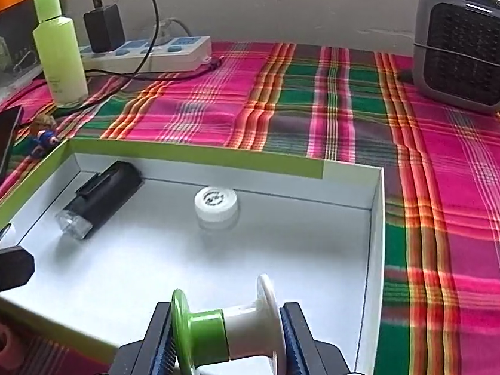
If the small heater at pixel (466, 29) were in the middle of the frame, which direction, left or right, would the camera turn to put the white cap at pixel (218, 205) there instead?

left

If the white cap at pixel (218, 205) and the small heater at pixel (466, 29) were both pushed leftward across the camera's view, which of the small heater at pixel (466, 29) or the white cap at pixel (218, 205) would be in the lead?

the white cap

